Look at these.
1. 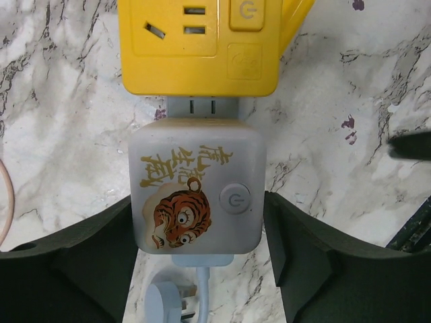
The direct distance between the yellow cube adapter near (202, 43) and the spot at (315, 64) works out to 4.6 in.
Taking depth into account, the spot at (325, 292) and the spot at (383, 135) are 6.5 in apart.
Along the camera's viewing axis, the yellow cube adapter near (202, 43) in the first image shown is 3.8 in out.
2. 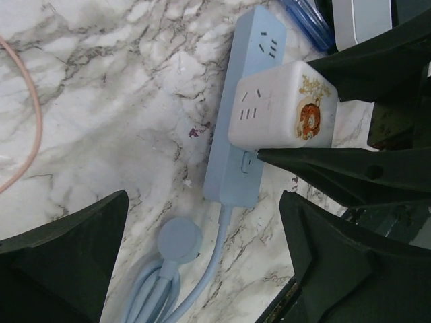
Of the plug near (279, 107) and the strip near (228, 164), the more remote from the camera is the strip.
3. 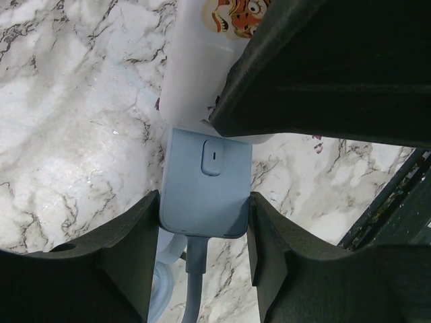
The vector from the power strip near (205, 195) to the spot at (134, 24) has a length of 5.4 in.
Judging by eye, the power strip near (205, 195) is 4.9 in from the camera.
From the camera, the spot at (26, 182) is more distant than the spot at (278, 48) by 4.8 in.
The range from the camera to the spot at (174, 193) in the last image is 4.8 in.
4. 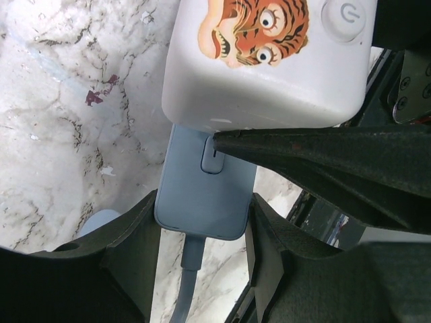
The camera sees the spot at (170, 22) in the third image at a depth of 7.5 in.
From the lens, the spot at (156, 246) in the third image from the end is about 9.2 in away.
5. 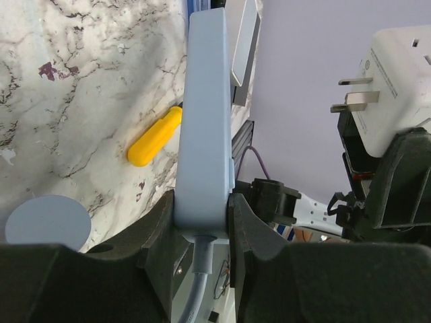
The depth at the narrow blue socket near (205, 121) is 5.8 in.
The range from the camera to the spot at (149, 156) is 8.7 in.
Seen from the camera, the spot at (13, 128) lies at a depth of 4.9 in.
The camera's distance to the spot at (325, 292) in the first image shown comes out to 2.8 in.
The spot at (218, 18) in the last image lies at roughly 7.1 in from the camera.
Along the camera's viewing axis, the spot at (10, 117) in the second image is 7.1 in out.
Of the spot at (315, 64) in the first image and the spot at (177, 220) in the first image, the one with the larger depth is the spot at (315, 64) in the first image.
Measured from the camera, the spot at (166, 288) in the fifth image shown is 4.4 in away.
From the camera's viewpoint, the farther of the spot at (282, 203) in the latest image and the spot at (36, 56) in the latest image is the spot at (282, 203) in the latest image.
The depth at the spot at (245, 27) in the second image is 8.9 in.
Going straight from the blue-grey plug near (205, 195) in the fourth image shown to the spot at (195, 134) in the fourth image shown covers 1.2 in.
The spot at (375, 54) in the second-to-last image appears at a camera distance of 12.3 in.
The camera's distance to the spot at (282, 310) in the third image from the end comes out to 3.1 in.
